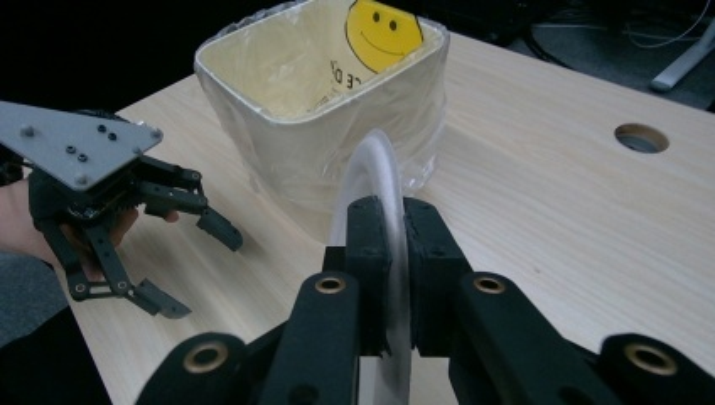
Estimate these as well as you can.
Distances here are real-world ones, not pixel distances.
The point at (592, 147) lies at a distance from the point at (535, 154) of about 2.4 in.
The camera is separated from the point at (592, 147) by 15.0 in.
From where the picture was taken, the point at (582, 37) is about 68.2 in away.
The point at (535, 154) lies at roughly 15.1 in from the camera.
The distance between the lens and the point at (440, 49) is 10.6 in.
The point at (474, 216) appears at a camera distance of 13.3 in.
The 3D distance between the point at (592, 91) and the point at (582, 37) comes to 64.6 in.
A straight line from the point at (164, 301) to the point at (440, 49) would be 10.5 in long.
